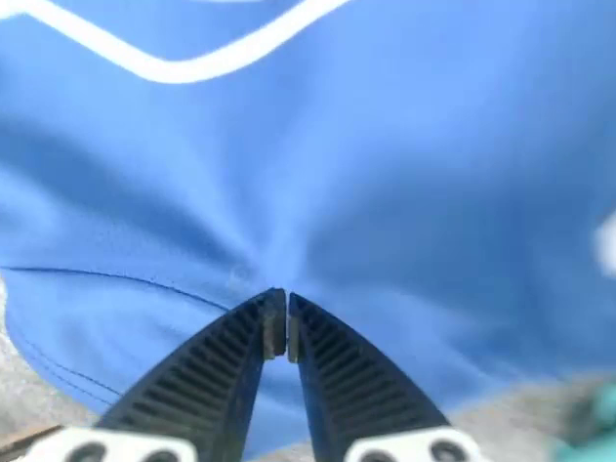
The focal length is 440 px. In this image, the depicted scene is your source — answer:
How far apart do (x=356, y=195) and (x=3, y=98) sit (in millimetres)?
100

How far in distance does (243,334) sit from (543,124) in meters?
0.093

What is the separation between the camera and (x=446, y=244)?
13.1cm

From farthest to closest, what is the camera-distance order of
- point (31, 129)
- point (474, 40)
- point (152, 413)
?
point (31, 129) > point (474, 40) > point (152, 413)

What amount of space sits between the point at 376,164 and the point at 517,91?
3.9cm

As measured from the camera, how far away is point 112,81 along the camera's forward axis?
0.118 m

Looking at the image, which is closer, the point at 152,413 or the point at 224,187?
the point at 152,413

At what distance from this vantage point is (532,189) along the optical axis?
0.121 meters

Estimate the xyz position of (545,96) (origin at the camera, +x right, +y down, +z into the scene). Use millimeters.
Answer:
(60, -34, 110)

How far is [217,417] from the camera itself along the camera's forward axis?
84 millimetres

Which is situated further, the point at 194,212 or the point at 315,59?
the point at 194,212

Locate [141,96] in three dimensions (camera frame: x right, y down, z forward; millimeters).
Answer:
(-45, -36, 119)

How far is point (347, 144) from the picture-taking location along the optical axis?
0.120 metres

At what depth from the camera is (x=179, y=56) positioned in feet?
0.372

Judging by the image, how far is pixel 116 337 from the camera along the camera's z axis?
0.158m

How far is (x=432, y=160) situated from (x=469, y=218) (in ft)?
0.070

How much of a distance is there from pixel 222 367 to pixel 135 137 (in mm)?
69

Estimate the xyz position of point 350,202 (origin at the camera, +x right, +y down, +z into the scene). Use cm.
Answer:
(1.2, -0.8, 12.7)

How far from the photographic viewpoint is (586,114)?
0.112 meters

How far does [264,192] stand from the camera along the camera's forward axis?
0.426 feet

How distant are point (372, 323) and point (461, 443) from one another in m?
0.074

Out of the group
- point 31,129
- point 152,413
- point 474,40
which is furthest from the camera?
point 31,129

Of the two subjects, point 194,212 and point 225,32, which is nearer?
point 225,32
